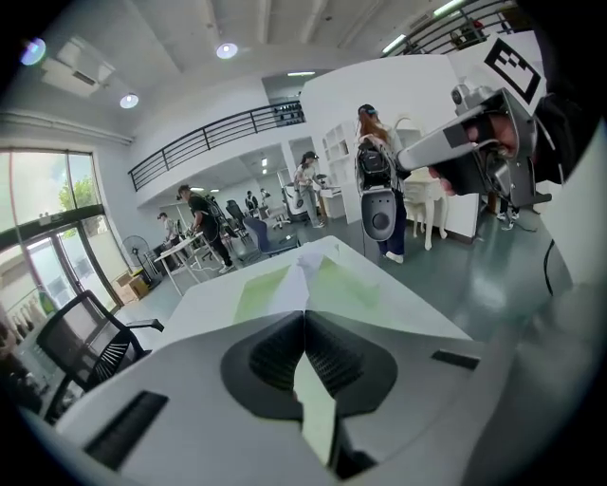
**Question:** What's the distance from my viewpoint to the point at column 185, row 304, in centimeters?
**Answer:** Its depth is about 48.0 centimeters.

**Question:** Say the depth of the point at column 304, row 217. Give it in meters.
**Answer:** The point at column 304, row 217 sits about 4.316 meters away.

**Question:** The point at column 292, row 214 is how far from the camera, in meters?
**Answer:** 4.404 meters.

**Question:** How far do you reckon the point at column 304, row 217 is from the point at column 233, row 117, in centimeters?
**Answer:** The distance is about 440.4 centimeters.

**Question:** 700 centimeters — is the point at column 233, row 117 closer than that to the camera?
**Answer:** yes

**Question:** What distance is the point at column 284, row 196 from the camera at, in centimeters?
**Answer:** Estimated at 424.5 centimeters.

